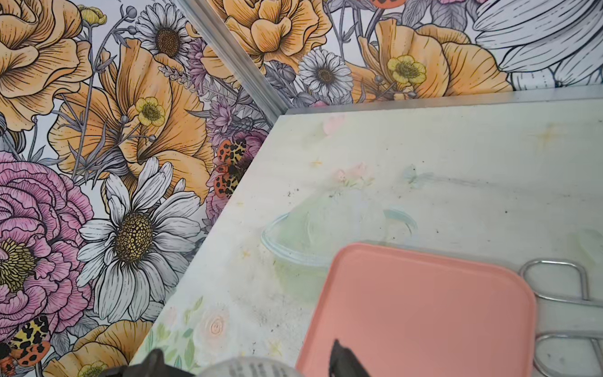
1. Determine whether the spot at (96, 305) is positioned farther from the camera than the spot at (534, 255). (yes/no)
yes
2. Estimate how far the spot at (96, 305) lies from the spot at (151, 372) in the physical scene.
0.657m
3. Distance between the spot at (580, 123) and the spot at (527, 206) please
0.115m
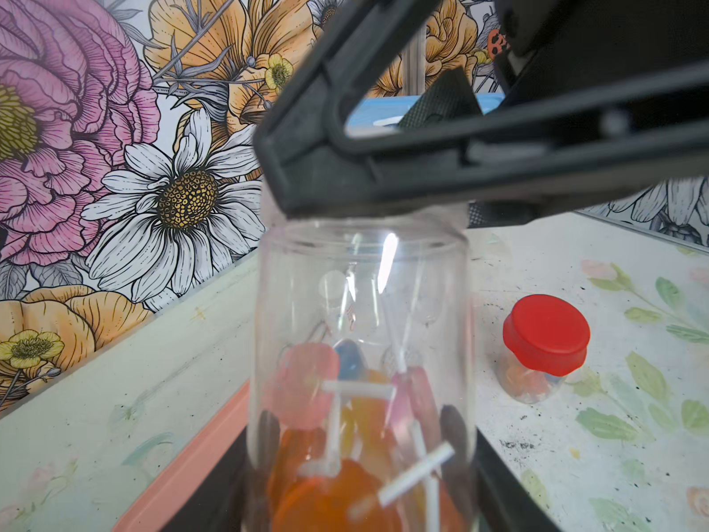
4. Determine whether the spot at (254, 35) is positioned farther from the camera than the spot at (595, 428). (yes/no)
yes
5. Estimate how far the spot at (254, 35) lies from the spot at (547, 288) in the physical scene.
0.581m
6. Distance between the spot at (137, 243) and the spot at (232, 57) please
0.311m
